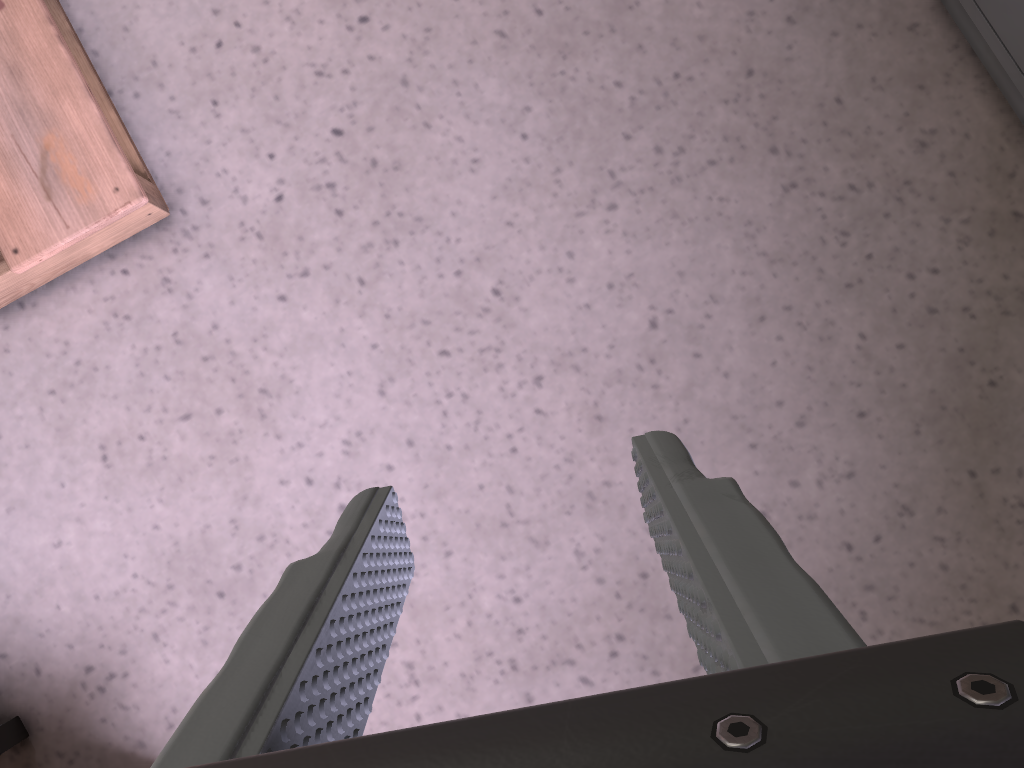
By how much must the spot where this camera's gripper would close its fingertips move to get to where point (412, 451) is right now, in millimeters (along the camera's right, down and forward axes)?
(-167, 81, 1006)

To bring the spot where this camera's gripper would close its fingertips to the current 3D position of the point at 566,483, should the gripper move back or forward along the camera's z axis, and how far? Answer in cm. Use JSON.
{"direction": "forward", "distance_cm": 99.7}

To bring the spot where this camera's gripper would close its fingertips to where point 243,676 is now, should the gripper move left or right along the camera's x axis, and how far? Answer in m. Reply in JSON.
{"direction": "left", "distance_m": 0.043}

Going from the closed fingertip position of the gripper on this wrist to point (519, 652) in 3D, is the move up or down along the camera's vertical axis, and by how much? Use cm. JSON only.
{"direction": "down", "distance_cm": 40.8}

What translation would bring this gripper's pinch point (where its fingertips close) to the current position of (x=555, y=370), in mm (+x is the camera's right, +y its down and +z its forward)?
(70, -53, 1005)

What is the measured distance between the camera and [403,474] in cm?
118.9

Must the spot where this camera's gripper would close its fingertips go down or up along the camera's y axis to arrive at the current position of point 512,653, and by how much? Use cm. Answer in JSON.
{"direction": "down", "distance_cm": 41.0}

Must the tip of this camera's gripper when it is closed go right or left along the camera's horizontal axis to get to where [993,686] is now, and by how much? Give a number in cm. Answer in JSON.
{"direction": "right", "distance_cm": 3.8}

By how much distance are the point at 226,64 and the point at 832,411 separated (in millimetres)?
1173

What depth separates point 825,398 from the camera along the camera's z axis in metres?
1.173

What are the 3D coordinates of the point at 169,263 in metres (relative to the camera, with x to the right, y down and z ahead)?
(-0.580, -0.204, 1.215)

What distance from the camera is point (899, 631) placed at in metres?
1.155

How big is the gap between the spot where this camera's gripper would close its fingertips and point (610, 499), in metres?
1.019

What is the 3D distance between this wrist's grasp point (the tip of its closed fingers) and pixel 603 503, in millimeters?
1018

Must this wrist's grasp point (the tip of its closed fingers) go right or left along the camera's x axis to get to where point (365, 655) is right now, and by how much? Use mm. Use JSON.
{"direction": "left", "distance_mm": 30}

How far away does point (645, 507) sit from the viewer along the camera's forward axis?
0.178 m

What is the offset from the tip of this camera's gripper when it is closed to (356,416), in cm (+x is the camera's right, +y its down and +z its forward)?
(-26.1, 2.4, 101.2)

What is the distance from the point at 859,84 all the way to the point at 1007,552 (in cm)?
80.1

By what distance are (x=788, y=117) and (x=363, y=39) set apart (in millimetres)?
727

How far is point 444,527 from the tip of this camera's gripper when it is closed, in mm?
1027
